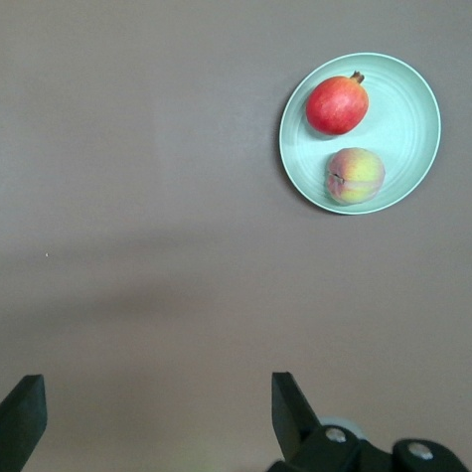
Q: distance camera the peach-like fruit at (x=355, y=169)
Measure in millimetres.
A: 516 millimetres from the camera.
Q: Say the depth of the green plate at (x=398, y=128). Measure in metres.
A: The green plate at (x=398, y=128) sits about 0.561 metres away.
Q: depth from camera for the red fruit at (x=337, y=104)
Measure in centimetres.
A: 50.1 centimetres.
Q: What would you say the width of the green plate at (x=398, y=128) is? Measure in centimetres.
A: About 23.0 centimetres across.
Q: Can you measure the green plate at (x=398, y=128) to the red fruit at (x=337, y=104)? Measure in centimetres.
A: Somewhere around 13.1 centimetres.
